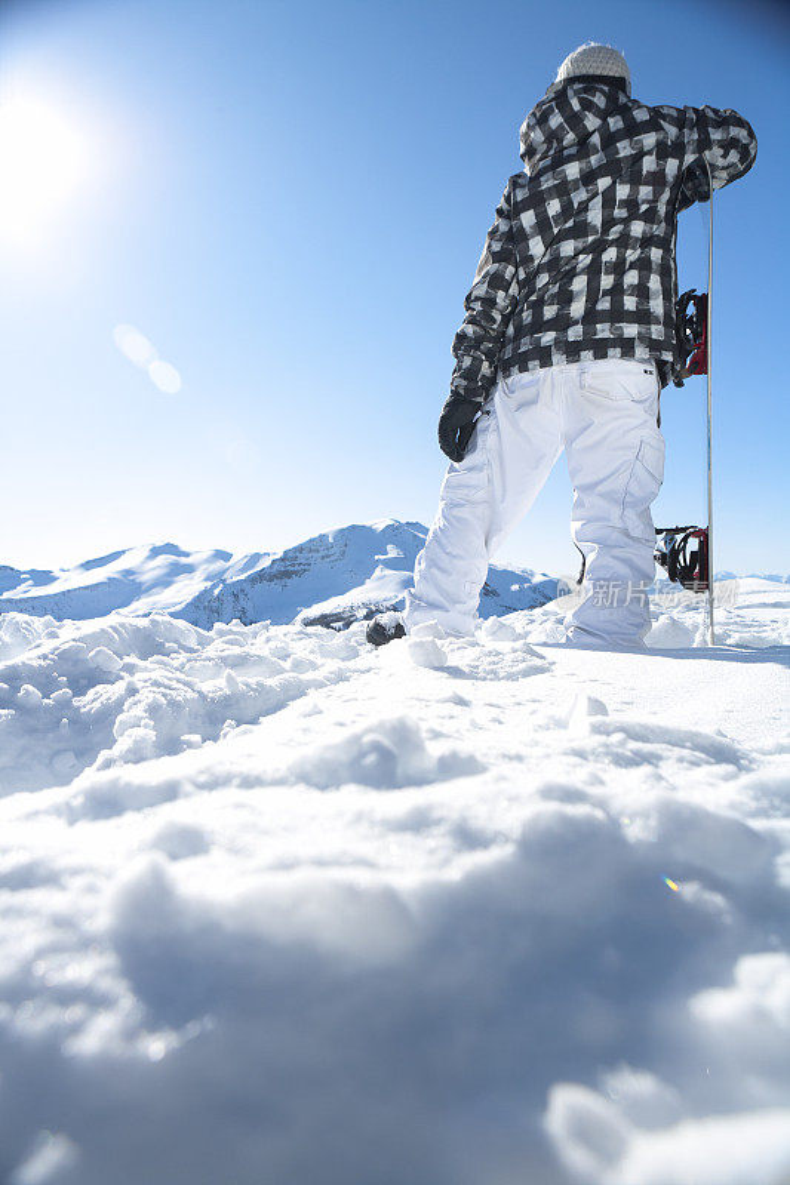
Report the depth value at the person. Roughly is fine. Say it as you would aloud.
=> one hundred ninety-three centimetres
Given 400 centimetres, is the white knit hat nearer the camera than that? Yes or no?
=> yes
How far would I have to move to get from the person at <572, 347> to the white knit hat at <595, 64> in a straight line? Roughly is fine. Say it as you would aloud.
=> eighty-three centimetres
Camera-wise, the surface at <162, 970> or the surface at <601, 298>, which is closer?
=> the surface at <162, 970>
